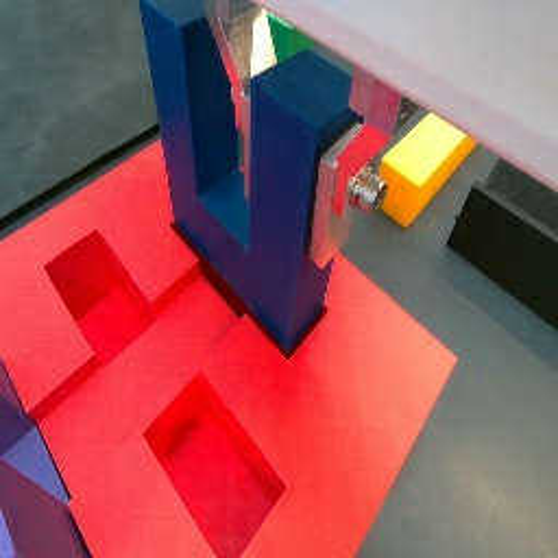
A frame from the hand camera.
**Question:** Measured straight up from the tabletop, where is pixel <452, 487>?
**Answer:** 0.0 inches

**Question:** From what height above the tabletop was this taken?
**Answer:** 8.2 inches

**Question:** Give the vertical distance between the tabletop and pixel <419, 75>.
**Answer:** 6.9 inches

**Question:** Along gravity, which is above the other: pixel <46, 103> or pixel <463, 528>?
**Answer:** Pixel <46, 103>

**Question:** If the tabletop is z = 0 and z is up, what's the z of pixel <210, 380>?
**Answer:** 2.1 inches

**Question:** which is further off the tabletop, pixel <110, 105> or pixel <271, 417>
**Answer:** Pixel <271, 417>

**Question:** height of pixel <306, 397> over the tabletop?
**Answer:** 2.1 inches

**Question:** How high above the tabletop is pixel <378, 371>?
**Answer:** 2.1 inches

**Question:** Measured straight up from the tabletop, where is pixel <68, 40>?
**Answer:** 2.7 inches

